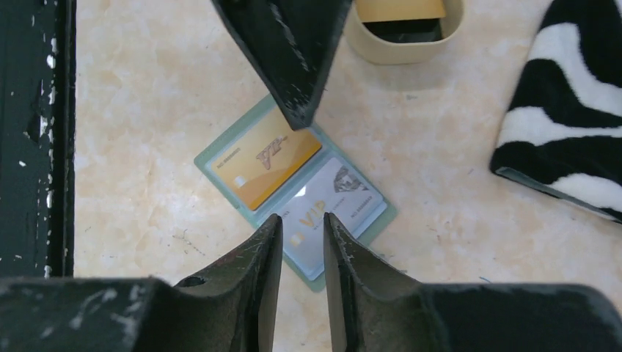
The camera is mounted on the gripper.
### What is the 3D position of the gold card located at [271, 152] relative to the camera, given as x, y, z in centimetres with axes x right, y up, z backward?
[-3.5, 2.3, -27.8]

